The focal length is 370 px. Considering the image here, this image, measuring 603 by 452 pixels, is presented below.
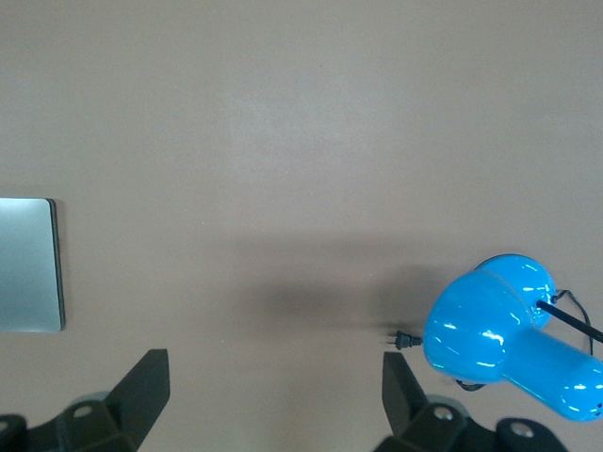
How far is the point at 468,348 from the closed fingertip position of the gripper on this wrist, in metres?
0.238

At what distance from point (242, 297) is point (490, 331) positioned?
0.356 m

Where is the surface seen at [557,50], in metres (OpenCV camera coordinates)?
(0.355, -0.249, 0.506)

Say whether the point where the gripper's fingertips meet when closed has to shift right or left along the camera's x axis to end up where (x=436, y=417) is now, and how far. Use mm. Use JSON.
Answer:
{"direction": "right", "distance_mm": 48}

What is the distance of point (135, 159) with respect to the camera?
21.17 inches

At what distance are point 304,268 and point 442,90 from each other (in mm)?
327

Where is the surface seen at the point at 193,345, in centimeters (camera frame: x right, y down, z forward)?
(-17.5, 18.7, 57.8)

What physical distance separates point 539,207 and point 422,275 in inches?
7.83

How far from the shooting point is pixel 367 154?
0.531 metres

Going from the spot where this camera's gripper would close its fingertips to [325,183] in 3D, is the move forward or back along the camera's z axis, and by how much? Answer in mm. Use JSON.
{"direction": "forward", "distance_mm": 374}

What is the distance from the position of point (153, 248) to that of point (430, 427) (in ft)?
1.739

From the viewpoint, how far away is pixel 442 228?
1.788 ft

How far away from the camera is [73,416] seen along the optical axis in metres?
0.101

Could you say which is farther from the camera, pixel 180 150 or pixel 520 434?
pixel 180 150

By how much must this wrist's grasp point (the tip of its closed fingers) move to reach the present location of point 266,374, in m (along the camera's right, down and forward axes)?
(-0.050, 0.176, 0.419)

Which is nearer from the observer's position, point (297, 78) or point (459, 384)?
point (297, 78)

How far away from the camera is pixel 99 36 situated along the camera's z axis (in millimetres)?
514

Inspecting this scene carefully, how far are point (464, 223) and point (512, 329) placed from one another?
0.817ft

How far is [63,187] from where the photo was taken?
546 mm

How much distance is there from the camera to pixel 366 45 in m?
0.510

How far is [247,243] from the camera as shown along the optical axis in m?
0.553

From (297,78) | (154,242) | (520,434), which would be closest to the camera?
(520,434)

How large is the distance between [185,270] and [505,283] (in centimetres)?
43.2

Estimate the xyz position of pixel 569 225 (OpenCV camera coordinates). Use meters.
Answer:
(0.398, -0.003, 0.541)

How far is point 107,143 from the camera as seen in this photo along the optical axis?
0.535 meters

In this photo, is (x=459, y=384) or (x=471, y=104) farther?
(x=459, y=384)

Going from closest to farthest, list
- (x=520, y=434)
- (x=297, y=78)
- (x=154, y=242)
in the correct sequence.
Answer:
(x=520, y=434) < (x=297, y=78) < (x=154, y=242)
